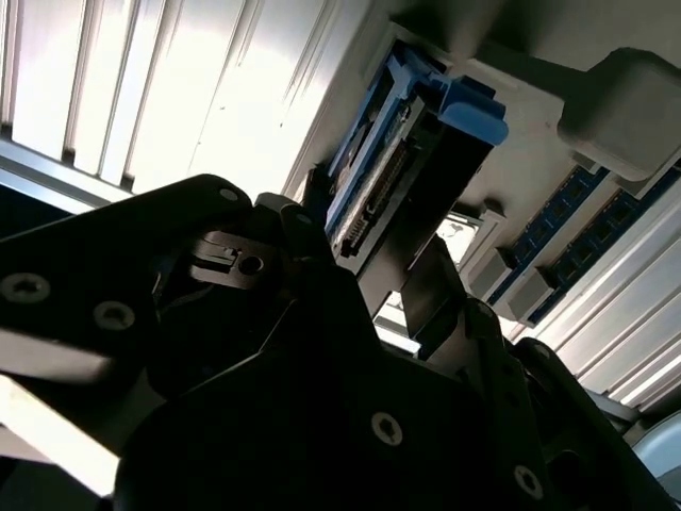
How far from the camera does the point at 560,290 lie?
0.933ft

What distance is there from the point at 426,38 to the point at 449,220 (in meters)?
0.11

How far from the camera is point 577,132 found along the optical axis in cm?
12.1

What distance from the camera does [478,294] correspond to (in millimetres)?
294

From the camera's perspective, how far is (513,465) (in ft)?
0.23

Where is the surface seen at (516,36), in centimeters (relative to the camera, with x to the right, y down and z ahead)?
(9.8, -11.9, 22.9)

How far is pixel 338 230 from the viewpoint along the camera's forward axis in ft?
0.45

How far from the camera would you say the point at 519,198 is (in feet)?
0.91

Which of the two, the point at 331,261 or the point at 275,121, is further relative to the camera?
the point at 275,121

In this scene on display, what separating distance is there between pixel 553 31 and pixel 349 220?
0.19m

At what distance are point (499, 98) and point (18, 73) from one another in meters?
0.29

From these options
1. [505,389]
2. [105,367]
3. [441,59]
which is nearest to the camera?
[105,367]

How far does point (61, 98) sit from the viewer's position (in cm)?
25.8

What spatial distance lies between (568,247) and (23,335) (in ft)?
1.02

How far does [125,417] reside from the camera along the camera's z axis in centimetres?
6.3

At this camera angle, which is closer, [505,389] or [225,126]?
[505,389]

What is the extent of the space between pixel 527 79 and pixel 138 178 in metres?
0.24

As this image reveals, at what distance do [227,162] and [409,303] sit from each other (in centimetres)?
18.5

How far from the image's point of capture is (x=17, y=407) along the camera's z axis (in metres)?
0.06

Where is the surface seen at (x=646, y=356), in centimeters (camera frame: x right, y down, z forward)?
(26.2, 8.7, 35.5)

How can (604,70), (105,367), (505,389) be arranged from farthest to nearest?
(604,70)
(505,389)
(105,367)

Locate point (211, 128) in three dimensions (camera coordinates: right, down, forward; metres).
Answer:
(-0.081, -0.079, 0.266)

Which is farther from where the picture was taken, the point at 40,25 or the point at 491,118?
the point at 40,25
